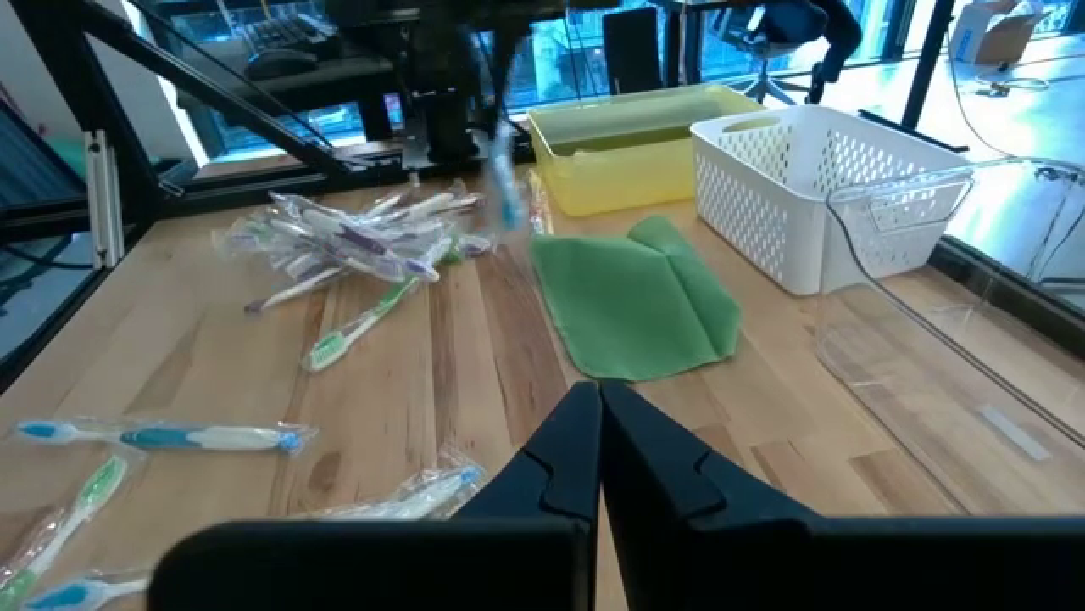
the green-bristled toothbrush at pixel x=107, y=477 depth estimate: 32.0cm.
the white perforated plastic basket camera range: 55.1cm.
width of the green cloth at pixel x=646, y=314: 12.6cm.
range the green cloth at pixel x=646, y=314 to the green-bristled toothbrush at pixel x=107, y=477: 35.2cm.
